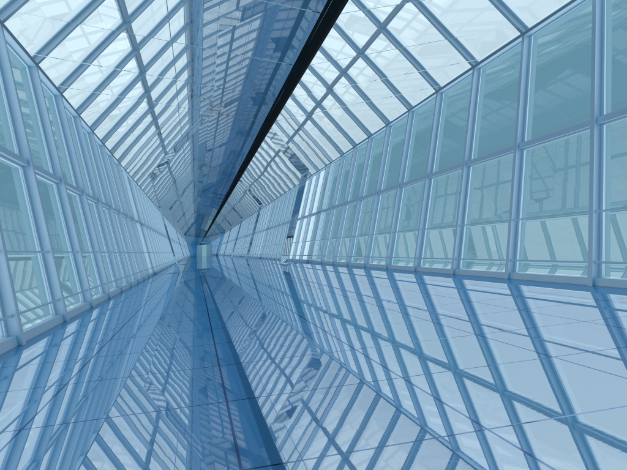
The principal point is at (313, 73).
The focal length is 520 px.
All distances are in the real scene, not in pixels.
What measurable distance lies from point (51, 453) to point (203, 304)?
6.24 metres

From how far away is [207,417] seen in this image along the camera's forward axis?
2553 millimetres

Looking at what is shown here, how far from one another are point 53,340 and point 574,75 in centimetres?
4869

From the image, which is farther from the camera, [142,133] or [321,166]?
[321,166]

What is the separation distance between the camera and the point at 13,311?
540cm

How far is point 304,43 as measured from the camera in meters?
7.56

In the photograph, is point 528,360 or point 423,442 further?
point 528,360

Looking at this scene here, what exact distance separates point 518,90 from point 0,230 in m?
8.62

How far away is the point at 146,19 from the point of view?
7.43 m

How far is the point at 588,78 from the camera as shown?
4669 centimetres

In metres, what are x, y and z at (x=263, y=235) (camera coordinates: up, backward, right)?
(-13.22, -42.20, -4.06)

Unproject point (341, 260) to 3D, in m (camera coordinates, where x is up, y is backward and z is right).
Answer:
(-11.98, -33.21, 1.78)

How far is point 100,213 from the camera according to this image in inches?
518

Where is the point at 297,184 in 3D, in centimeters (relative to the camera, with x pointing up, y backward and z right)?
(-704, -3286, -103)

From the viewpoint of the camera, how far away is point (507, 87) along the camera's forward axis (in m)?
43.6

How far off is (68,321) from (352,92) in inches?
262

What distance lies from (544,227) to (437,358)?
3991cm

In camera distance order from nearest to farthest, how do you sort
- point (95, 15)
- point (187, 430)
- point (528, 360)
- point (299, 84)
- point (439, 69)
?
point (187, 430), point (528, 360), point (95, 15), point (299, 84), point (439, 69)

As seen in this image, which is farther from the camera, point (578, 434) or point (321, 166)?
point (321, 166)

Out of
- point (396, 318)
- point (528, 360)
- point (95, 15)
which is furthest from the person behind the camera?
point (95, 15)

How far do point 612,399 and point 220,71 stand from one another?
24.8 feet

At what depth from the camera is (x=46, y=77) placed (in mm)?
10763

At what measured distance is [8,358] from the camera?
4586 millimetres
